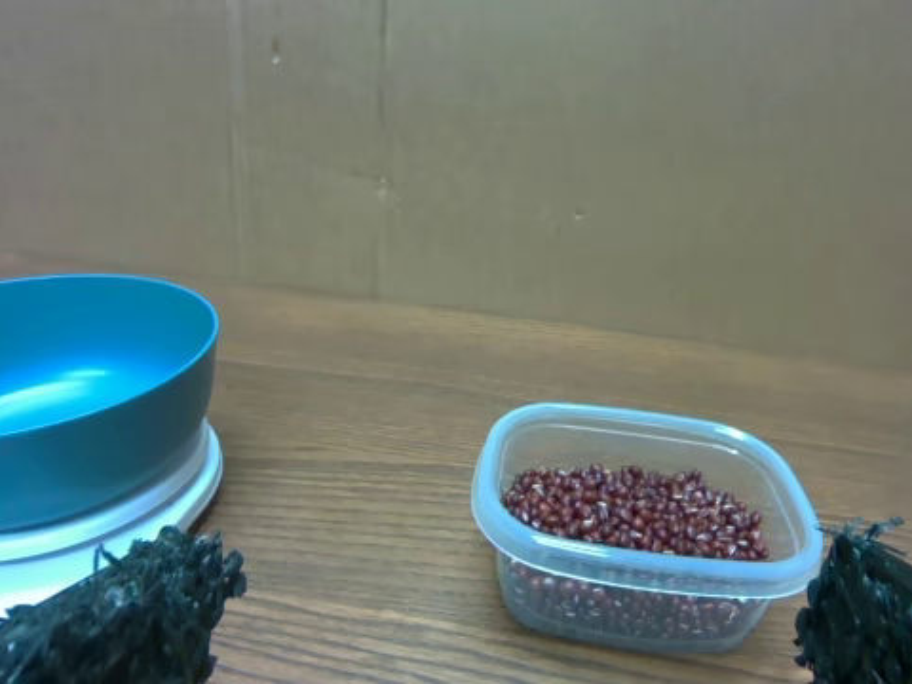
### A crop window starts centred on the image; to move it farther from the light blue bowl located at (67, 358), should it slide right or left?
right

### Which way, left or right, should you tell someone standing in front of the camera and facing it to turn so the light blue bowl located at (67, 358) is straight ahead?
right

